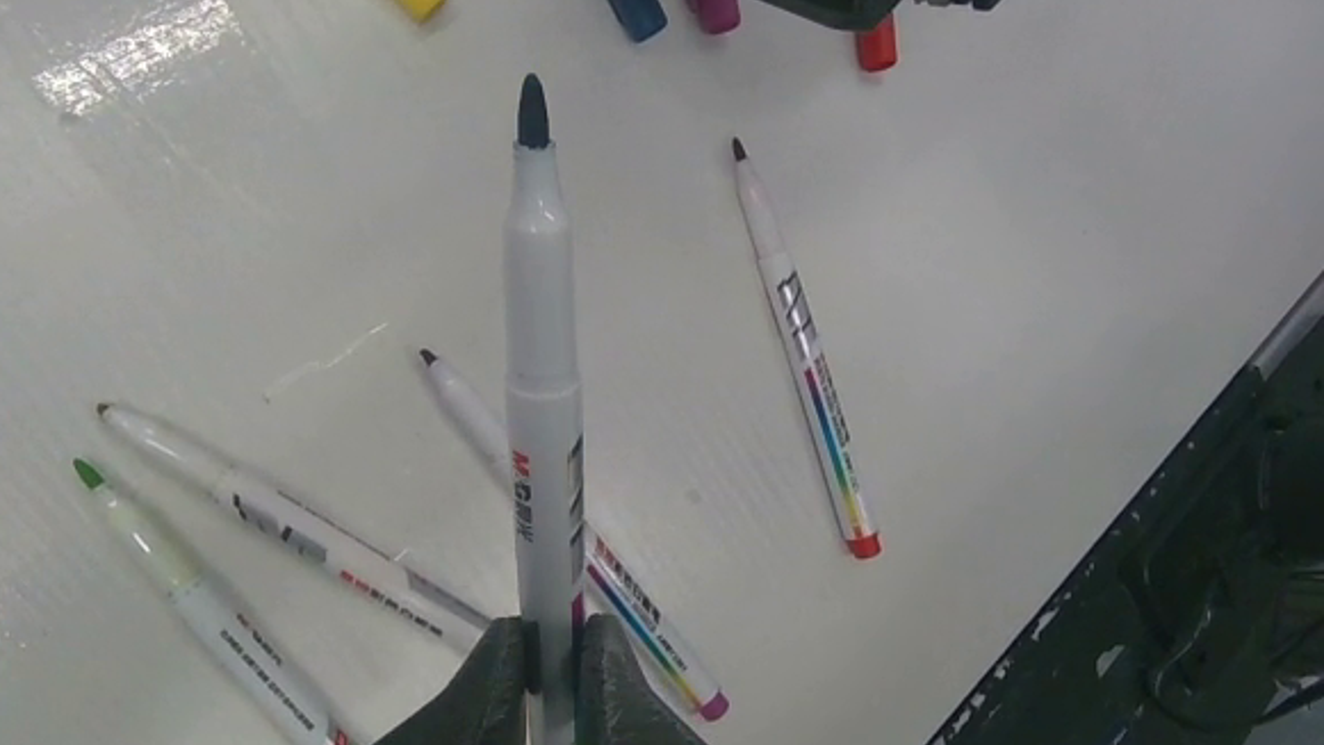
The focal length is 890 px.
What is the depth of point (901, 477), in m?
0.298
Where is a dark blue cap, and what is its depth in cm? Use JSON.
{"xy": [636, 10], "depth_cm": 24.1}
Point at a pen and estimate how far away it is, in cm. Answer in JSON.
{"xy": [773, 263], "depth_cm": 26.6}
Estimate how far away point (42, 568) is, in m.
0.186
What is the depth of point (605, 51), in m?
0.246
